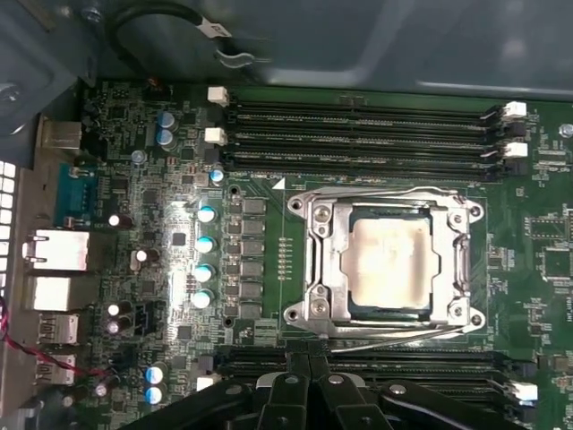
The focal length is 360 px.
Along the camera's viewing axis, point column 372, row 317 is 7 inches out.
In this image, the depth of point column 68, row 218 is roughly 7 inches.
Relative to the camera, point column 458, row 161 sits at a depth of 7 inches.
In this image, the depth of point column 304, row 339 is roughly 7 inches.
In camera coordinates, point column 32, row 181 has a depth of 6 inches.
